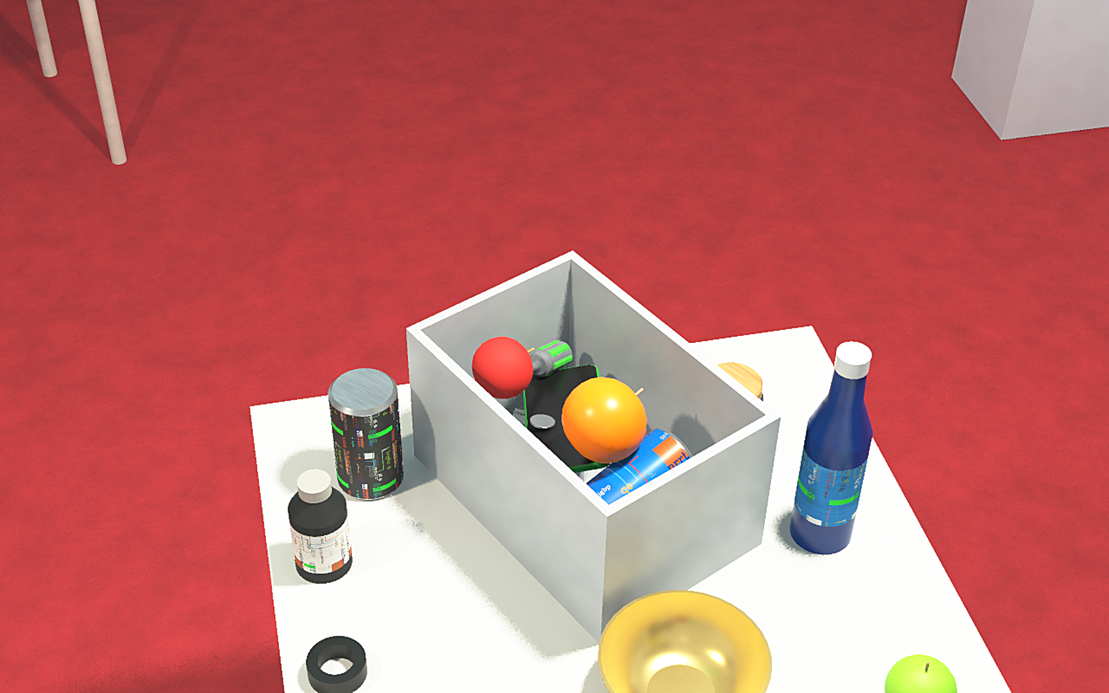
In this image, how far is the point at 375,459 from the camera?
1.497 m

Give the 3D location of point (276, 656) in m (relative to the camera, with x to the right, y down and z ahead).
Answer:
(-0.383, 0.427, 2.151)

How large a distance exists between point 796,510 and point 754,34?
2143 millimetres

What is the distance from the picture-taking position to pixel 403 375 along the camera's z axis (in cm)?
258.6

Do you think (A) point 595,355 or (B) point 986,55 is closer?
(A) point 595,355

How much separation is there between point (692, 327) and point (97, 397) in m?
0.999

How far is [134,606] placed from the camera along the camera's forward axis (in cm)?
221.2

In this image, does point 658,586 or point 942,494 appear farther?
point 942,494

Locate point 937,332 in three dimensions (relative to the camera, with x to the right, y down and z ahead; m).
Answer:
(0.659, -0.025, 2.688)

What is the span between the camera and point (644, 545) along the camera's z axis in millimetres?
1360

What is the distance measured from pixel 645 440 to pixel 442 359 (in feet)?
0.662

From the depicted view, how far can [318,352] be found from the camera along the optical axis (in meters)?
2.627

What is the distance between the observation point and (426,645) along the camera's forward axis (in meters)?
1.404

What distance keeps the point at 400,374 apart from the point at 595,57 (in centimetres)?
107.6

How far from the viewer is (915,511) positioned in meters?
2.371

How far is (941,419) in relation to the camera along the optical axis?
2524 mm

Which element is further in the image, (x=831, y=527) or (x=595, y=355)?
(x=595, y=355)
